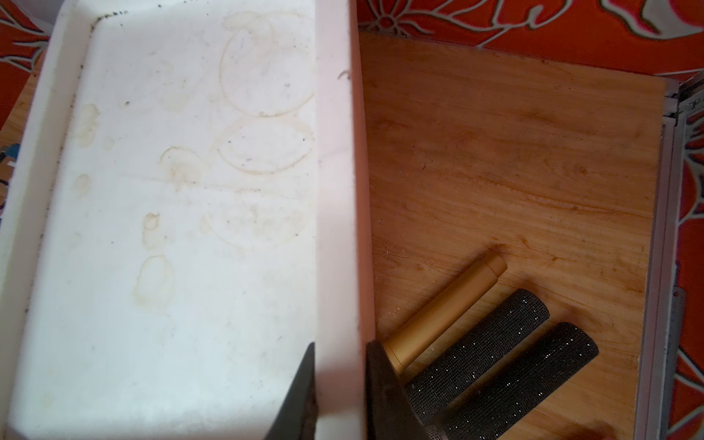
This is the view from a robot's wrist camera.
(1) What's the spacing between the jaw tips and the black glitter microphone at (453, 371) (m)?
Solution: 0.272 m
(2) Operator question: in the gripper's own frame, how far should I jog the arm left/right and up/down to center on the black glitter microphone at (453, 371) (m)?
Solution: 0.129 m right, then 0.203 m down
